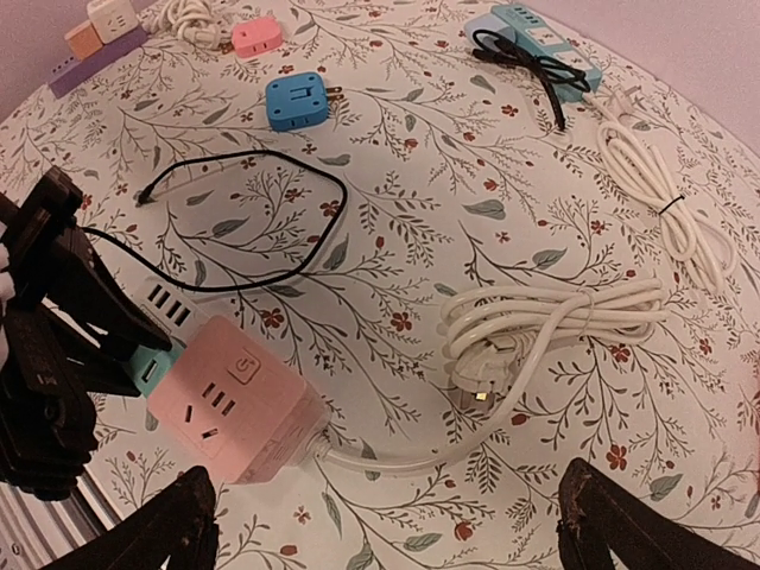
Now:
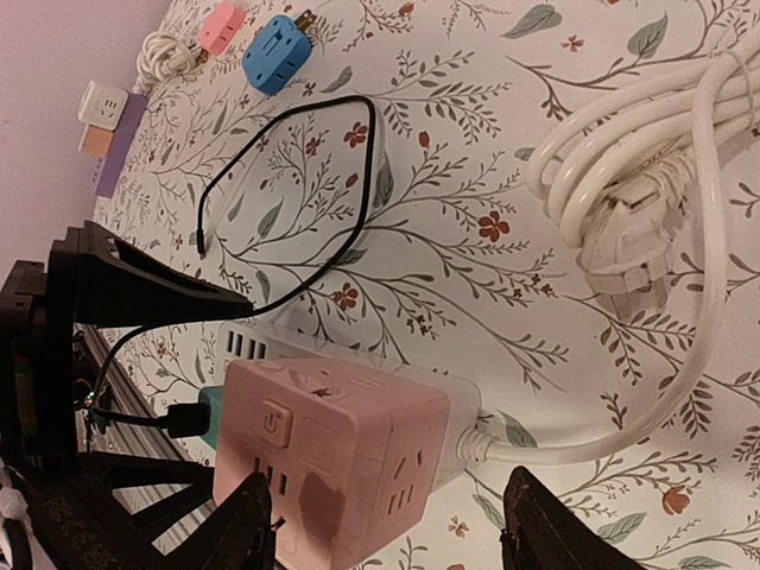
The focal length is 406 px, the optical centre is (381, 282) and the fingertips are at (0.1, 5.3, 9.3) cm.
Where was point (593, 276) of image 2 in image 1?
[460, 376]
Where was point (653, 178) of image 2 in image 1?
[515, 340]
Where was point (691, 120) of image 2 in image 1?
[546, 320]
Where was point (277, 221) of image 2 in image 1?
[235, 231]
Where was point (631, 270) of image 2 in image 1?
[484, 381]
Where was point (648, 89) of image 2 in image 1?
[532, 293]
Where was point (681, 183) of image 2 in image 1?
[527, 349]
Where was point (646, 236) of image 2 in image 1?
[498, 368]
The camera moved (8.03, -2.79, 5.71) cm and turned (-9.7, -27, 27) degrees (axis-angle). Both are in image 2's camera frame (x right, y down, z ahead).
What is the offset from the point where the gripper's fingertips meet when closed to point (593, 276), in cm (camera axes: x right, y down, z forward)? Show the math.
Match in image 1: (460, 376)
Lens distortion: too large to triangulate
Depth by eye: about 12.4 cm
Right of the camera: about 7.1 cm
Down from the camera: about -0.2 cm
From the fingertips = (right, down, depth) - fingertips = (7.1, -0.2, 12.4) - (0.1, 5.3, 9.3) = (7.0, -5.5, 3.1) cm
If I closed now, would that point be between the fingertips? no
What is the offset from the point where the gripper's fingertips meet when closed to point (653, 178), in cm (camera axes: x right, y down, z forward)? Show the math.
Match in image 1: (515, 340)
Lens distortion: too large to triangulate
Depth by eye: about 10.8 cm
Right of the camera: about 8.8 cm
Down from the camera: about -3.4 cm
From the fingertips = (right, down, depth) - fingertips = (8.8, -3.4, 10.8) - (0.1, 5.3, 9.3) = (8.7, -8.7, 1.5) cm
If I closed now, would that point be between the fingertips? no
